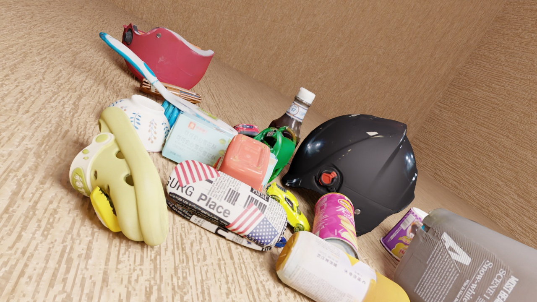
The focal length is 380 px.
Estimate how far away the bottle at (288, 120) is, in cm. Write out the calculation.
Edge pixels: (314, 93), (284, 136)
True span ≈ 11.0 cm
Apparent span = √((314 − 284)² + (136 − 93)²) = 52 px
Distance from the camera = focal length × true span ÷ apparent span = 380 × 11.0 ÷ 52 = 80.4 cm
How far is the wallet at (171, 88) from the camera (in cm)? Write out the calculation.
Edge pixels: (139, 85), (202, 98)
True span ≈ 14.3 cm
Apparent span = √((202 − 139)² + (98 − 85)²) = 64 px
Distance from the camera = focal length × true span ÷ apparent span = 380 × 14.3 ÷ 64 = 84.9 cm
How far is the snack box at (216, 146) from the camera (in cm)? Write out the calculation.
Edge pixels: (168, 134), (272, 174)
True span ≈ 18.3 cm
Apparent span = √((272 − 168)² + (174 − 134)²) = 111 px
Distance from the camera = focal length × true span ÷ apparent span = 380 × 18.3 ÷ 111 = 62.6 cm
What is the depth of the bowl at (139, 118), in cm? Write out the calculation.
Edge pixels: (118, 100), (161, 150)
True span ≈ 10.9 cm
Apparent span = √((161 − 118)² + (150 − 100)²) = 66 px
Distance from the camera = focal length × true span ÷ apparent span = 380 × 10.9 ÷ 66 = 62.8 cm
